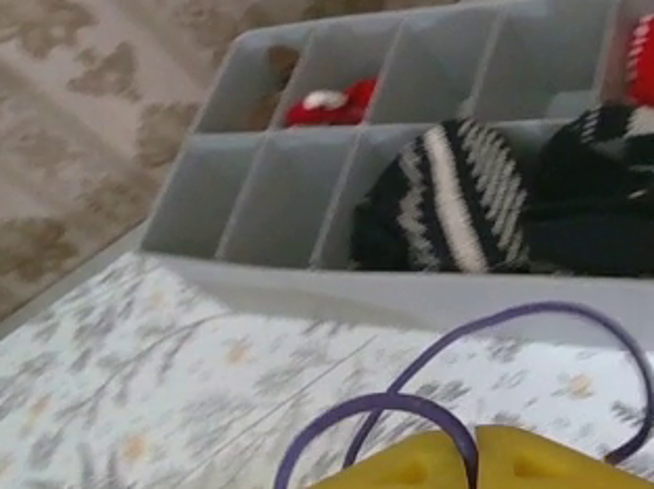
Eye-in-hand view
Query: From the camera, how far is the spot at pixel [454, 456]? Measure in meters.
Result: 0.085
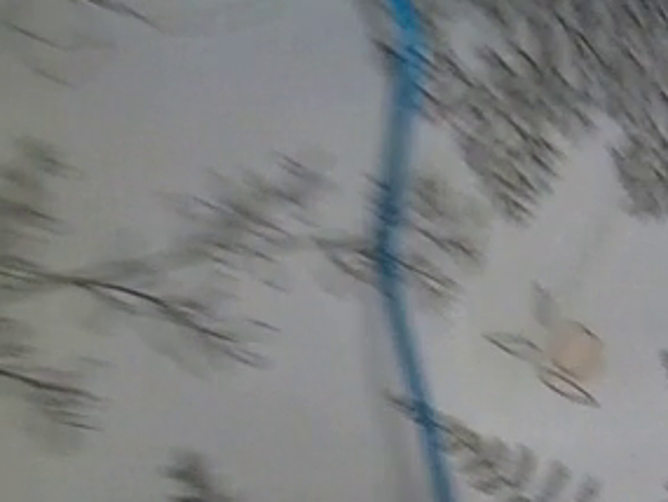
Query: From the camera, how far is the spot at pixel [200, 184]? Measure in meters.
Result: 0.110
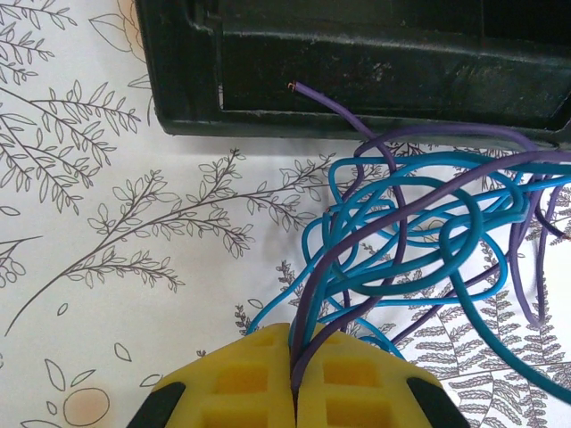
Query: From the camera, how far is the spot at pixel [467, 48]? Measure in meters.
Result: 0.080
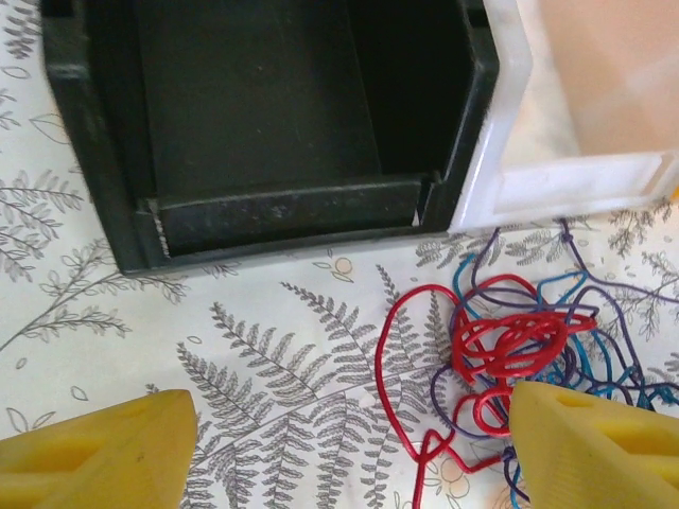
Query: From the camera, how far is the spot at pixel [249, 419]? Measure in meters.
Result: 0.160
